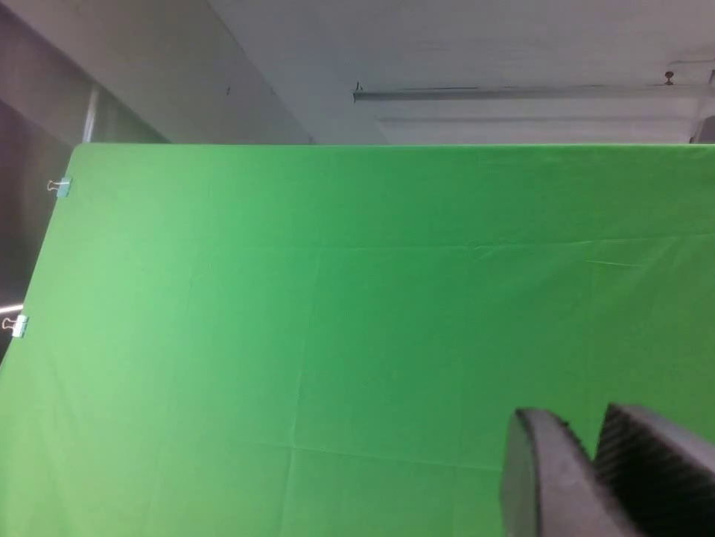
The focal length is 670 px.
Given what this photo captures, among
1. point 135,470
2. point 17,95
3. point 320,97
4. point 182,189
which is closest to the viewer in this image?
point 135,470

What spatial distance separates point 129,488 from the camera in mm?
813

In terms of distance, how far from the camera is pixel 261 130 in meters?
4.279

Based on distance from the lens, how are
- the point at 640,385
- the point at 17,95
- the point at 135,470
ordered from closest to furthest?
the point at 640,385, the point at 135,470, the point at 17,95

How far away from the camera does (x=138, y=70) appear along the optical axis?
9.755 feet

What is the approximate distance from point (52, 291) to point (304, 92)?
353.1cm

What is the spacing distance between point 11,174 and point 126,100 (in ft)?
2.329

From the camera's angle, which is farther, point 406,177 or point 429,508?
point 406,177

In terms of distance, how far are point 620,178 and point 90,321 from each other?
2.307 feet

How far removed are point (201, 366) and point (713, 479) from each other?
2.628ft

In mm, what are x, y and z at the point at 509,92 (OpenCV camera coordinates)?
(889, -1026, 4018)

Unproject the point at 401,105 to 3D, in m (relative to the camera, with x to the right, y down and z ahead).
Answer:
(0.274, -1.028, 4.302)

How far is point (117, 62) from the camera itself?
2.824 metres

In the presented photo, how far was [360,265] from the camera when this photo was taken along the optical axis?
83.7cm

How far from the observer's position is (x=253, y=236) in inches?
35.33

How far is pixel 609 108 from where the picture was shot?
4.053 metres

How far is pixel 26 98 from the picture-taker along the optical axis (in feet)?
7.943

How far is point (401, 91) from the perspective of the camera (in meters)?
4.167

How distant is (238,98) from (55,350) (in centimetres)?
322.4

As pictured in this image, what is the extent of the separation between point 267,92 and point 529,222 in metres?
3.749

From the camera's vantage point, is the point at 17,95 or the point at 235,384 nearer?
the point at 235,384

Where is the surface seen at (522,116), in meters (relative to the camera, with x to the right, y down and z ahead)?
(1.023, -0.942, 4.267)

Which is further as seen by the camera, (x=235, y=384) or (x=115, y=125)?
(x=115, y=125)
